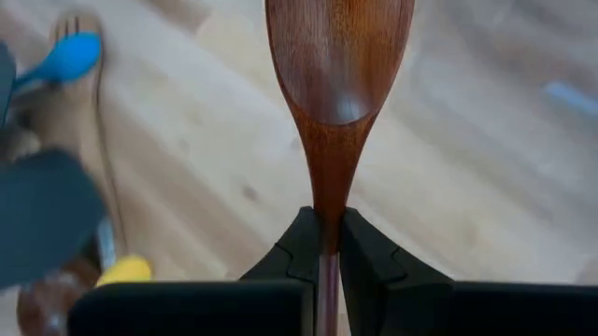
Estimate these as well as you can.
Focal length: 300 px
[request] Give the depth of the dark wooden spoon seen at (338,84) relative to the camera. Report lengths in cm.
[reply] Approximately 8.8 centimeters
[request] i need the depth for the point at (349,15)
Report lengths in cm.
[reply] Approximately 8.3 centimeters
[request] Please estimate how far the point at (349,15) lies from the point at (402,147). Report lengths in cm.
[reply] Approximately 17.1 centimeters
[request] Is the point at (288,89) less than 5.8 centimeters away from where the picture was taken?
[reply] No
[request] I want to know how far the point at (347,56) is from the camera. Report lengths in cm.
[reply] Approximately 8.6 centimeters
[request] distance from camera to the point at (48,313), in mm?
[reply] Approximately 226 millimeters
